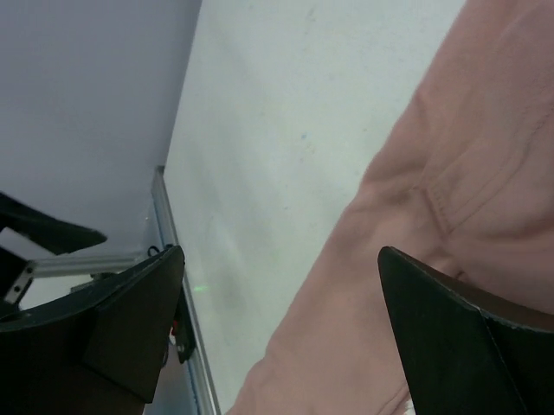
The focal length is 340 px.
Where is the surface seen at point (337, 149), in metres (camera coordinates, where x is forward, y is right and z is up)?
(0.239, 0.037, 0.045)

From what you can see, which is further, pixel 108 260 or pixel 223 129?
pixel 108 260

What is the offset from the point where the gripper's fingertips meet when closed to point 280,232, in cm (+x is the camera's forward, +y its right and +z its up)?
(15.4, -0.1, 0.1)

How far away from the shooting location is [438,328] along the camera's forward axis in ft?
0.31

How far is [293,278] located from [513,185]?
0.608 ft

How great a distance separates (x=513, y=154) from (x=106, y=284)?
155mm

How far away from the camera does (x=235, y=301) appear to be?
388mm

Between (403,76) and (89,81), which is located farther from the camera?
(89,81)

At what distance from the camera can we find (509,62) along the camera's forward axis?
13.8 centimetres

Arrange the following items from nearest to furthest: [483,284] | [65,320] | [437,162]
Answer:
1. [65,320]
2. [483,284]
3. [437,162]

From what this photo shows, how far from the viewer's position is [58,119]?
57.2cm

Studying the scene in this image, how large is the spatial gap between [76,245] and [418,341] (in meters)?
0.32

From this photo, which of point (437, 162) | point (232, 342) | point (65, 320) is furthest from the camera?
point (232, 342)

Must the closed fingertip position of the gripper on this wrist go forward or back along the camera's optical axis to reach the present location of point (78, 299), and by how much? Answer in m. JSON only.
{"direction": "back", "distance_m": 0.063}

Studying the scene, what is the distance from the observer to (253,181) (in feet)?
1.14

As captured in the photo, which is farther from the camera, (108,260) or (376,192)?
(108,260)

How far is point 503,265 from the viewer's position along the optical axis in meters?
0.14

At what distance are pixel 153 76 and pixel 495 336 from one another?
2.076 ft

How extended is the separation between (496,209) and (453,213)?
19mm

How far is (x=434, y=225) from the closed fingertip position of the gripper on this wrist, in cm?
7.7

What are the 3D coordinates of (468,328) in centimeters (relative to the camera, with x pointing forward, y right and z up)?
(7.8, 4.3, -2.7)

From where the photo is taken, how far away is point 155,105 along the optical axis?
0.62 m

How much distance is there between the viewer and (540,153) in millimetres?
127

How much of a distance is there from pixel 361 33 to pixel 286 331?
0.23 metres

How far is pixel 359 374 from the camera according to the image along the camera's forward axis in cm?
21.2

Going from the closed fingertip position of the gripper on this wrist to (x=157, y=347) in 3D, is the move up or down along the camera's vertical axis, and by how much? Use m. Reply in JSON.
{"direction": "down", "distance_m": 0.029}

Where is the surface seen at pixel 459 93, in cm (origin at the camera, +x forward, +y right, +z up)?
(15.6, 8.1, 5.5)
